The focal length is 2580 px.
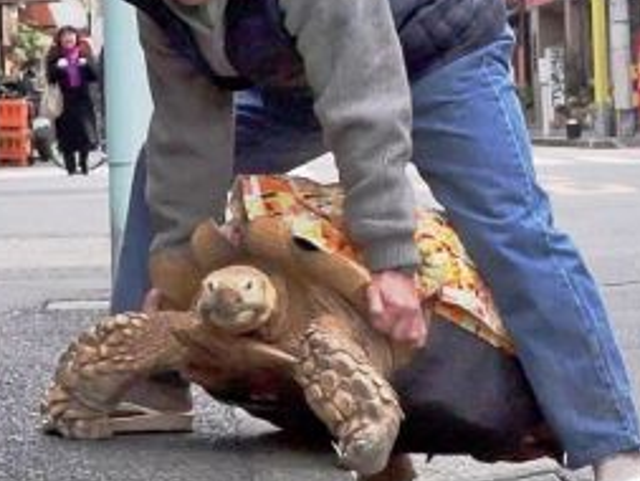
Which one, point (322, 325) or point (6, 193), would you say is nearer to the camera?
point (322, 325)

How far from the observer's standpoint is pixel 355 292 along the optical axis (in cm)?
403

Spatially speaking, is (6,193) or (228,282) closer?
(228,282)

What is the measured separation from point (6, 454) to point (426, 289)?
0.78m

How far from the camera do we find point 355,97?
12.6 feet

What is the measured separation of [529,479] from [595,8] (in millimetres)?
37048

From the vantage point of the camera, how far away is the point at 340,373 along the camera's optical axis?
156 inches

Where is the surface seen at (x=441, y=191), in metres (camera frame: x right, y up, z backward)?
(0.20, 0.08, -4.15)

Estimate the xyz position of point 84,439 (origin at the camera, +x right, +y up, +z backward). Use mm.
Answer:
(-411, -347, -4549)

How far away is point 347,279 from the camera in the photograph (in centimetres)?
403

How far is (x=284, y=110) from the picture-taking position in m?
4.49

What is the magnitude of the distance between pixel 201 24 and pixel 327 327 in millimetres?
518

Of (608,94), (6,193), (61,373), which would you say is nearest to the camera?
(61,373)

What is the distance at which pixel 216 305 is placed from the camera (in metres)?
4.12

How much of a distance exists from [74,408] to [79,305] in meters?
3.28

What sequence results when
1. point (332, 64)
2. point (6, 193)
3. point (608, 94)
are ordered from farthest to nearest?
point (608, 94) → point (6, 193) → point (332, 64)

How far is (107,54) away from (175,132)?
3.18m

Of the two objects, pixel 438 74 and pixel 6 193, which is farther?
pixel 6 193

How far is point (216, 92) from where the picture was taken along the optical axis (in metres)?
4.28

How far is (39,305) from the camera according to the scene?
7921 mm

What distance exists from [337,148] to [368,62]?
0.15 m

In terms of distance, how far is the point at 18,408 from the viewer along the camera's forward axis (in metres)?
5.03

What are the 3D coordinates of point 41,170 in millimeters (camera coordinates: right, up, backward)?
(-3244, 814, -30259)
